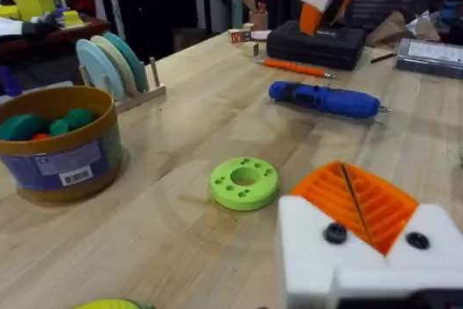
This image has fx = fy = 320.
Query: width check, the blue screwdriver vs 60 mm: is it wider
True or false?
Result: false
Query: Nearer to camera: the blue screwdriver, or the orange-rimmed bucket? Tell me briefly.
Result: Going with the orange-rimmed bucket.
Query: Taking depth into account, what's the distance between the blue screwdriver @ (325, 98) and the orange-rimmed bucket @ (56, 144)? Tell me briefly.
Result: Around 421 mm.
Query: Roughly how long would you say the blue screwdriver is? Tell me briefly.
Result: Roughly 209 mm.
